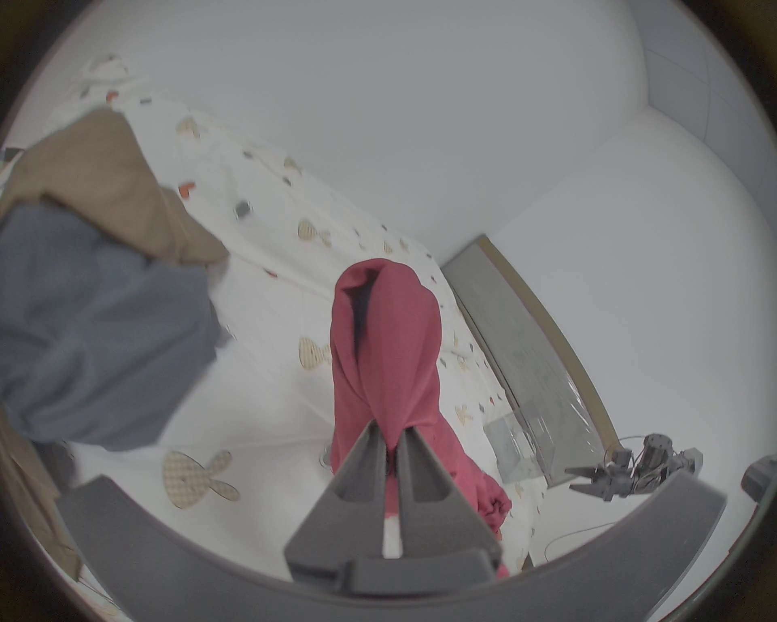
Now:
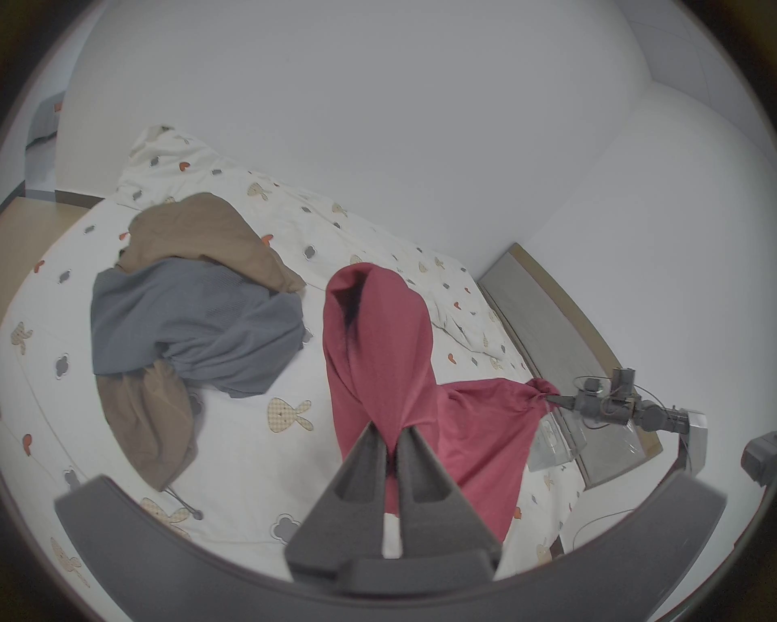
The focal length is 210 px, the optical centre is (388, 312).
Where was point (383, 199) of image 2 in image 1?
[349, 161]
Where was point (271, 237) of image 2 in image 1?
[192, 186]
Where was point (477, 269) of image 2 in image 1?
[441, 256]
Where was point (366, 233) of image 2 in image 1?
[323, 198]
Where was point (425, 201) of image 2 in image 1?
[397, 172]
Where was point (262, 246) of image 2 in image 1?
[147, 179]
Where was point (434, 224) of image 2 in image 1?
[403, 201]
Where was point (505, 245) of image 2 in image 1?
[472, 235]
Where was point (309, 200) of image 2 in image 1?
[256, 148]
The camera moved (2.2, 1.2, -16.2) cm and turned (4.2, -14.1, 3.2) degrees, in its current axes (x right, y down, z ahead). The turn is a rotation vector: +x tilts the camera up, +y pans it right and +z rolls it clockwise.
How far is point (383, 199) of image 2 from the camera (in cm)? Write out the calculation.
Same point in image 1: (349, 161)
Lens distortion: too large to triangulate
Depth by eye ≈ 91.9 cm
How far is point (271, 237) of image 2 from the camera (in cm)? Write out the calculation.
Same point in image 1: (192, 186)
Lens distortion: too large to triangulate
Depth by eye ≈ 55.5 cm
